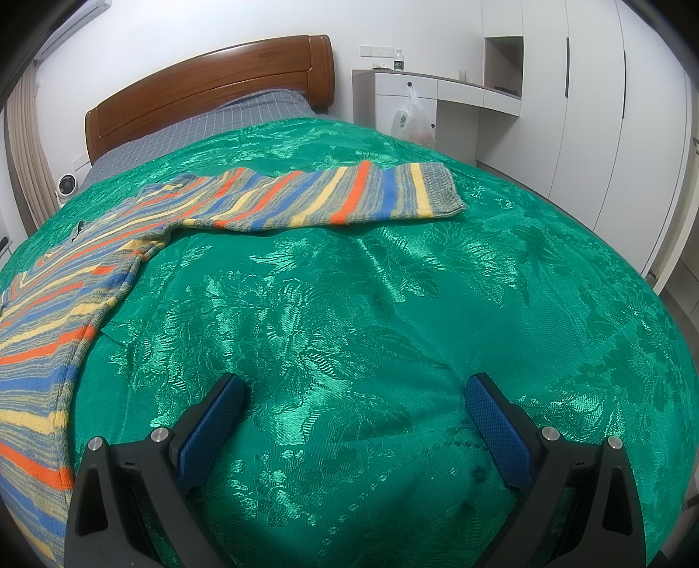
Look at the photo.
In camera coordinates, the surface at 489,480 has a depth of 0.066 m.
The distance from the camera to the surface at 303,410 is 0.088 m.
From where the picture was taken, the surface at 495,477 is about 0.066 m away.
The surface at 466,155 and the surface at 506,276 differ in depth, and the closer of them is the surface at 506,276.
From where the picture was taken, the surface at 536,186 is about 1.557 m away.
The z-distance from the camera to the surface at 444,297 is 0.125 m.
